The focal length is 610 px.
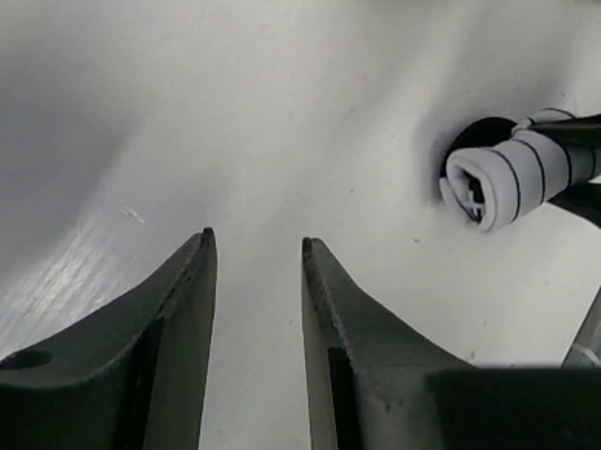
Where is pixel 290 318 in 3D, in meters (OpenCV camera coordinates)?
(-0.005, 0.040, 0.268)

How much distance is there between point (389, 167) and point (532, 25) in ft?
0.424

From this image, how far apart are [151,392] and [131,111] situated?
0.502ft

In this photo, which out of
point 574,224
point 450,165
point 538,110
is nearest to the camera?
point 450,165

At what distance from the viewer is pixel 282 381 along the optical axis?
0.271 metres

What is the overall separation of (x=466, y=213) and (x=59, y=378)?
0.844 feet

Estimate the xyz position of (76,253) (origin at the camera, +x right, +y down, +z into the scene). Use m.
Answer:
(-0.078, 0.010, 0.210)

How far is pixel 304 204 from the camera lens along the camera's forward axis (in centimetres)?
26.2

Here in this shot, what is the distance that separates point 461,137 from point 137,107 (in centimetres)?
17.1

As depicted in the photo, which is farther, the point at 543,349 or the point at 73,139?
the point at 543,349

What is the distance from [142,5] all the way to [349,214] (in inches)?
5.04

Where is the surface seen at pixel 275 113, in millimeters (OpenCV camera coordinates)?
(-11, -46, 246)

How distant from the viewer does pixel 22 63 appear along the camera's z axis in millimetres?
189

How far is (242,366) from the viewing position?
258 millimetres

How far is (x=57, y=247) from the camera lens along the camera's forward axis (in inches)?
8.09

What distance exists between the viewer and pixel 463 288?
33.1 centimetres

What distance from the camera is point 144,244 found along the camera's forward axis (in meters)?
0.223

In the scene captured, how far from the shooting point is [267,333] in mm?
262

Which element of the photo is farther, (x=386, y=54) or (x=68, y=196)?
(x=386, y=54)

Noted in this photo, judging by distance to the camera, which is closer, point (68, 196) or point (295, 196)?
point (68, 196)

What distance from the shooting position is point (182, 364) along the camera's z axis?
0.100 metres

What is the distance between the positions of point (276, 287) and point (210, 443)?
0.227 ft

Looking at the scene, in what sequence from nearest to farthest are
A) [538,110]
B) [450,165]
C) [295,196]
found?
[295,196] < [450,165] < [538,110]
